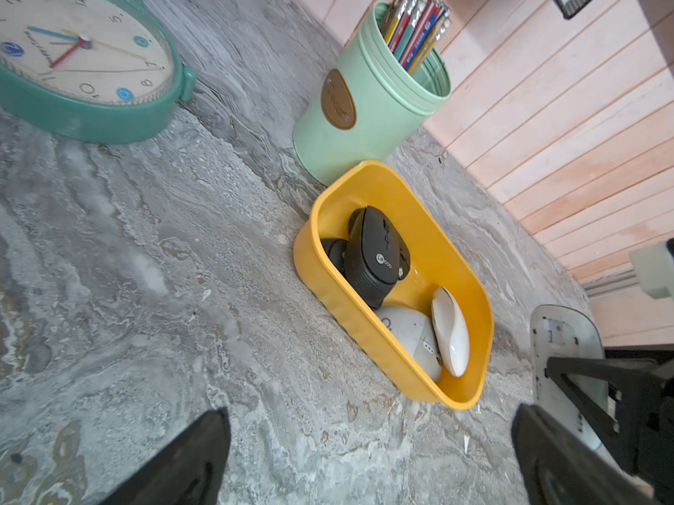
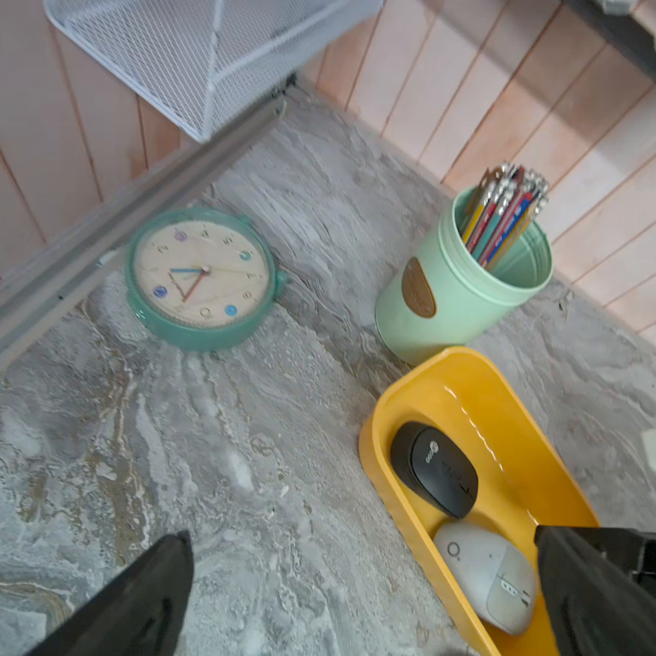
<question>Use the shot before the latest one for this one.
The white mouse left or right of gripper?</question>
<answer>Right</answer>
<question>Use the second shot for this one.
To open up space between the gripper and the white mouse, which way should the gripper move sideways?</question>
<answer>Left</answer>
